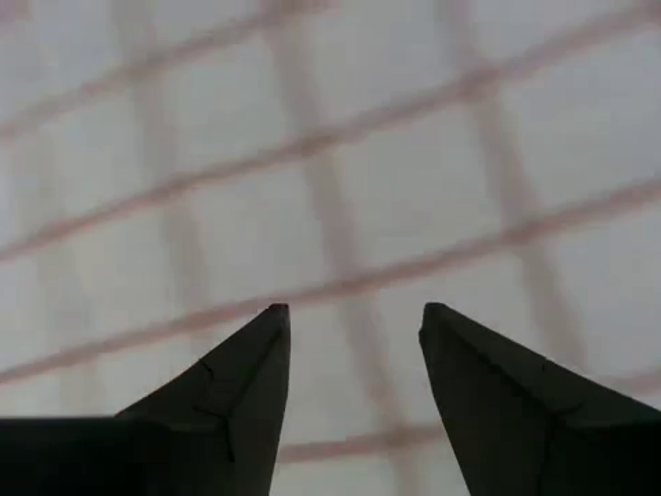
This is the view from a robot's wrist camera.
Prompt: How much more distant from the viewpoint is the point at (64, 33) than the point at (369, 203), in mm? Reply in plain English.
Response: Along the optical axis, the point at (64, 33) lies beyond the point at (369, 203) by 39 mm.

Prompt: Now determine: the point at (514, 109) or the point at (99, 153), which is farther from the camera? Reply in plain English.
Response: For the point at (514, 109) versus the point at (99, 153), the deeper object is the point at (99, 153).

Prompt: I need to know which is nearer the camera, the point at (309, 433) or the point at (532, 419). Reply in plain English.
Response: The nearer to the camera, of the point at (309, 433) and the point at (532, 419), is the point at (532, 419).

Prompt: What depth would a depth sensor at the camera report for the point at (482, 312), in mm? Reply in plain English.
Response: The point at (482, 312) sits 169 mm from the camera.

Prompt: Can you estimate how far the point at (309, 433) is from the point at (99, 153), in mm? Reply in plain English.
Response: Between the point at (99, 153) and the point at (309, 433), the distance is 162 mm.

